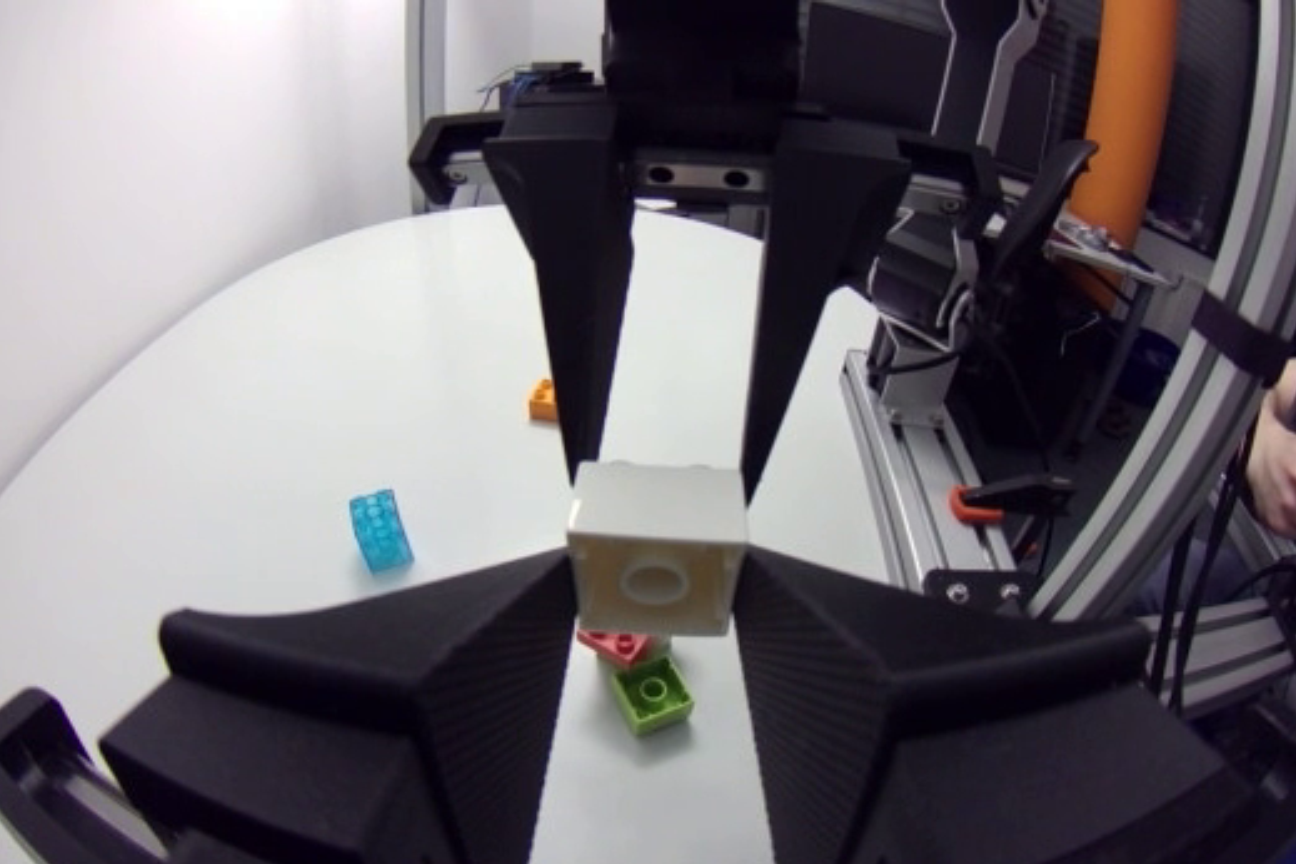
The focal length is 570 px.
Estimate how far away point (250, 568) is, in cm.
31.2
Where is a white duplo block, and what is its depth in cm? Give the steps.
Location: (657, 555)
Endpoints: (567, 546), (741, 552)
Span in pixels = sqrt((741 - 567)**2 + (552 - 546)**2) = 174 px
Real span ~ 3.0 cm
Distance = focal length * real span / span in pixels = 570 * 3.0 / 174 = 9.8 cm
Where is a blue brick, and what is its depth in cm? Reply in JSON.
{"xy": [380, 528], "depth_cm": 31.4}
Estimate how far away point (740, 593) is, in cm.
9.8
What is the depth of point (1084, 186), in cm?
152.1
